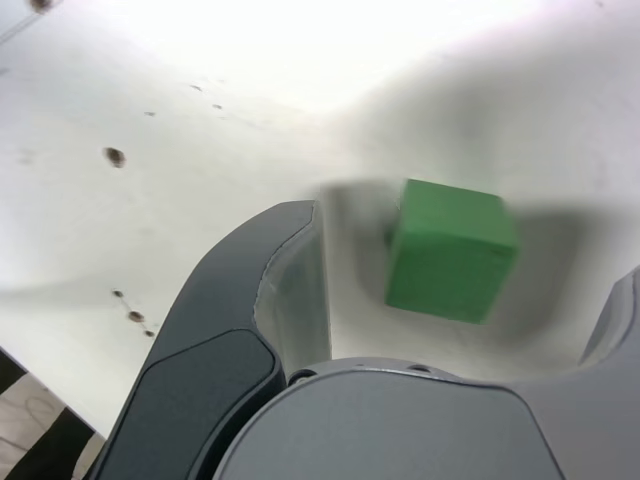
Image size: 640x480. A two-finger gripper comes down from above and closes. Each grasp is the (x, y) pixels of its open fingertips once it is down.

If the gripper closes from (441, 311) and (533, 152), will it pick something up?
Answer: Yes

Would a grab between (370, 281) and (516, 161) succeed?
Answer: Yes

